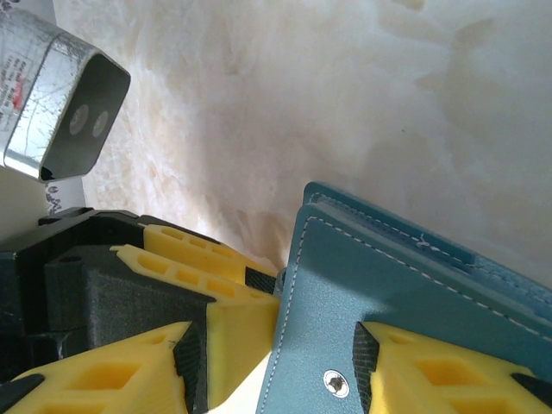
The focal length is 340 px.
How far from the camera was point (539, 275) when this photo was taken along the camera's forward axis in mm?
74

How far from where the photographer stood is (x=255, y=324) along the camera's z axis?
0.368 feet

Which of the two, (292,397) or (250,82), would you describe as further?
(250,82)

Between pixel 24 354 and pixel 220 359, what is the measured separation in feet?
0.181

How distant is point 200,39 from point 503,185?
0.153 metres

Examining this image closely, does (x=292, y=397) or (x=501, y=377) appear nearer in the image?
(x=501, y=377)

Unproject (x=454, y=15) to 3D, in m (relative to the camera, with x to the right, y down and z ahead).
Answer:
(0.041, -0.045, 0.078)

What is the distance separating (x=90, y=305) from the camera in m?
0.094

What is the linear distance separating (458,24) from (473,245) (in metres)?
0.053

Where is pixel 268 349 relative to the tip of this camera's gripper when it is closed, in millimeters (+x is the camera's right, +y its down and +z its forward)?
(-3, 14, 27)

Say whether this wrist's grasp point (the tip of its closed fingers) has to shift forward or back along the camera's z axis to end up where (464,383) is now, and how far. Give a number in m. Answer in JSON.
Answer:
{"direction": "back", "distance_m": 0.027}

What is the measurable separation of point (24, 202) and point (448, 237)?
137 millimetres

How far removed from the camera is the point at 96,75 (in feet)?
0.323

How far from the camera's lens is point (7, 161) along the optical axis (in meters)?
0.090

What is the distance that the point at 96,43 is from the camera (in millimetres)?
332

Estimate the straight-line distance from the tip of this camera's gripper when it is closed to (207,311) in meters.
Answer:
0.022

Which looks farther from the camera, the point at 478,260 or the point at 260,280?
the point at 260,280

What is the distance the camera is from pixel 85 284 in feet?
0.309

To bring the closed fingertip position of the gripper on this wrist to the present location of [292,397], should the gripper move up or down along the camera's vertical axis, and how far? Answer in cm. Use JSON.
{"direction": "down", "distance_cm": 3.0}

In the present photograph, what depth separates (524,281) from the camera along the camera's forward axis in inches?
2.98

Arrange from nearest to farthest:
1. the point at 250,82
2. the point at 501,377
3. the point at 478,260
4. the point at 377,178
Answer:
1. the point at 501,377
2. the point at 478,260
3. the point at 377,178
4. the point at 250,82

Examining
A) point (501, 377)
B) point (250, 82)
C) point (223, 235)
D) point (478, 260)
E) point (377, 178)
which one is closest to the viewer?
point (501, 377)

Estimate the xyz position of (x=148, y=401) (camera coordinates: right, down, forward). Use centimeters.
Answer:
(-2.3, 3.4, 6.0)

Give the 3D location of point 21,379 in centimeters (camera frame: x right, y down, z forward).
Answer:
(-4.8, 3.1, 6.3)

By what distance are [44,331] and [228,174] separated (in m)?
0.104

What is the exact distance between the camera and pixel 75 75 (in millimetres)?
90

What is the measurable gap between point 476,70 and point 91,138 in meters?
0.115
